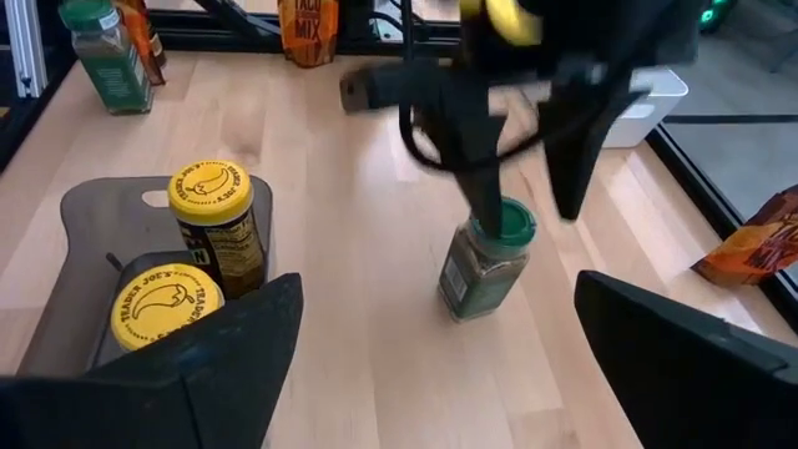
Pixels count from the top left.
To get to the yellow-lidded spice jar at (x=212, y=193), must the green-lidded jar at (x=486, y=261) move right or left in the picture?
Answer:
left
gripper needs to close in on the yellow lid at (x=170, y=297) — up or down in the frame?
Answer:
down
Moving left or right — which one takes the gripper toward the yellow lid at (x=170, y=297)?
Answer:
left
If the robot picked up the yellow-lidded spice jar at (x=212, y=193) and carried it over to the yellow lid at (x=170, y=297), would it move up or down in the image?
Answer:
down
If the green-lidded jar at (x=486, y=261) is your reference, is the yellow-lidded spice jar at (x=212, y=193) up or down in this image?
Answer:
up
